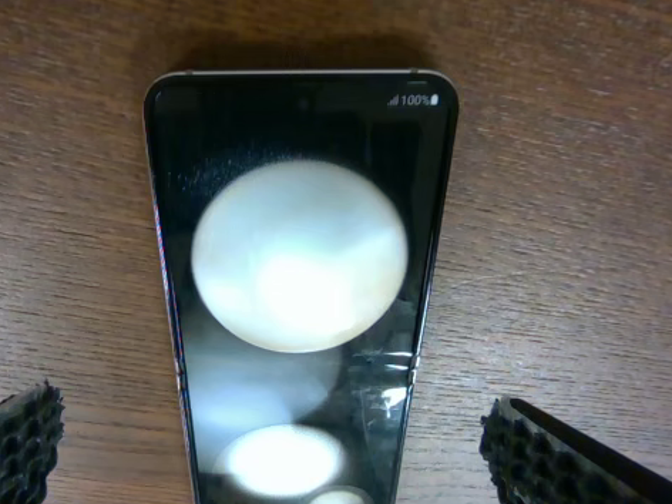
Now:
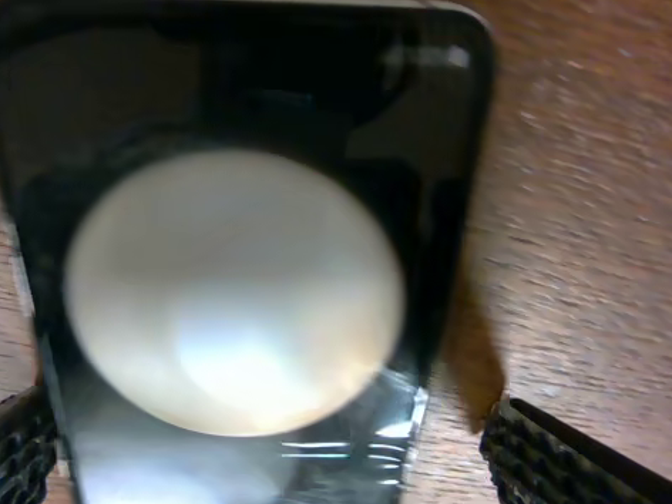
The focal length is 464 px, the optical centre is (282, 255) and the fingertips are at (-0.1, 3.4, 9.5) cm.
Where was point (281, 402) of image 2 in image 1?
[332, 322]
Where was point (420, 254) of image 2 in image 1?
[419, 221]
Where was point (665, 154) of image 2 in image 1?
[573, 150]
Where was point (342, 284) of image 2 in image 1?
[370, 240]
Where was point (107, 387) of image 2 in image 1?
[211, 319]
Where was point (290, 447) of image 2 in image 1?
[334, 360]
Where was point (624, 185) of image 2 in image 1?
[548, 171]
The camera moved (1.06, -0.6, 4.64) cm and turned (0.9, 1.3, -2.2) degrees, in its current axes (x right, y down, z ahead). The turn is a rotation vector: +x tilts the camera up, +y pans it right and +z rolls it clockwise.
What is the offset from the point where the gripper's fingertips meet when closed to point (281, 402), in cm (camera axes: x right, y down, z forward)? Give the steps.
In image 1: (332, 322)
Lens distortion: small
Without the rotation = (332, 322) rotated by (-0.9, -1.3, 2.2) degrees = (319, 331)
Parallax in y = 331 - 402 = -71 px
Pixels from centre = 331 - 255 = 76 px
Depth = (focal length × move down - pixels from centre × move ahead) / parallax = (464 × (-0.6) - 76 × 4.64) / (-71) = (-278.4 - 352.64) / (-71) = -631.04 / (-71) = 8.9 cm
Right of the camera = (x - centre x) × depth / focal length = (281 - 282) × 8.9 / 464 = 0.0 cm
Down from the camera = (y - centre y) × depth / focal length = (402 - 255) × 8.9 / 464 = 2.8 cm
From the fingertips = (right, down, depth) - fingertips = (0.0, 2.8, 8.9) - (-0.1, 3.4, 9.5) = (0.1, -0.6, -0.6) cm
Would closing now pinch that exact spot? yes
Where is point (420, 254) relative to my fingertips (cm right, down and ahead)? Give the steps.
In image 1: (419, 221)
Lens distortion: small
Without the rotation = (419, 221) rotated by (-0.9, -1.3, 2.2) degrees = (409, 234)
Parallax in y = 234 - 254 = -20 px
Pixels from centre = 234 - 255 = -21 px
Depth = (focal length × move down - pixels from centre × move ahead) / parallax = (464 × (-0.6) - (-21) × 4.64) / (-20) = (-278.4 - (-97.44)) / (-20) = -180.96 / (-20) = 9.0 cm
Right of the camera = (x - centre x) × depth / focal length = (420 - 282) × 9.0 / 464 = 2.7 cm
Down from the camera = (y - centre y) × depth / focal length = (254 - 255) × 9.0 / 464 = 0.0 cm
From the fingertips = (right, down, depth) - fingertips = (2.7, 0.0, 9.0) - (-0.1, 3.4, 9.5) = (2.8, -3.4, -0.5) cm
Would closing now pinch that exact spot? no
